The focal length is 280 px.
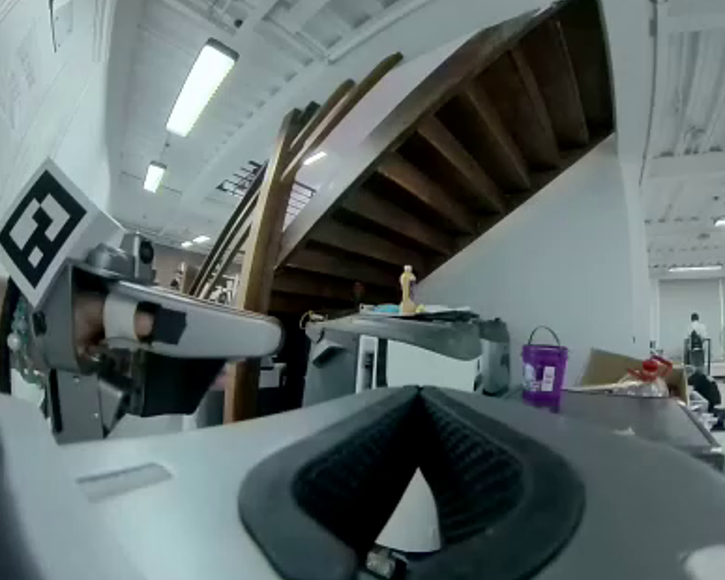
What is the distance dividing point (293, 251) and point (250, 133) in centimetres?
137.9

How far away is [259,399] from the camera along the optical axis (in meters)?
1.957

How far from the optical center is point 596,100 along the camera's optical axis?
3.814 ft

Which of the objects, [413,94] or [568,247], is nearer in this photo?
[413,94]

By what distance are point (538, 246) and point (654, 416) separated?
1.520m

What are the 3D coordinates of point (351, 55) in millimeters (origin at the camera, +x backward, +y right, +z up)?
(-1191, -113, 1210)

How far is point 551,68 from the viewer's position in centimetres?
95.3

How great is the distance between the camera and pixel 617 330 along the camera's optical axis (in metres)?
1.371

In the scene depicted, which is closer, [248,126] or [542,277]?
[542,277]

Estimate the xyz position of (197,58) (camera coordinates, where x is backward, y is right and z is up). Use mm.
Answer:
(-1203, -990, 1218)

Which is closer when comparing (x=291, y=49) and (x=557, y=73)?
(x=557, y=73)

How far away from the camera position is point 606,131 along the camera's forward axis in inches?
52.51

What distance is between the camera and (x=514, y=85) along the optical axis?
1010 mm

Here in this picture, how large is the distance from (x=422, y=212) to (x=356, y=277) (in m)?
0.697

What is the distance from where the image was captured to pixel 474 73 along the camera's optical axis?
2.954ft

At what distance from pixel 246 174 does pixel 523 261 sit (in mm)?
3456

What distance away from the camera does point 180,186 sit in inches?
158.43

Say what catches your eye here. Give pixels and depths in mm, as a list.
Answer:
- wooden staircase (435, 133): 1200 mm
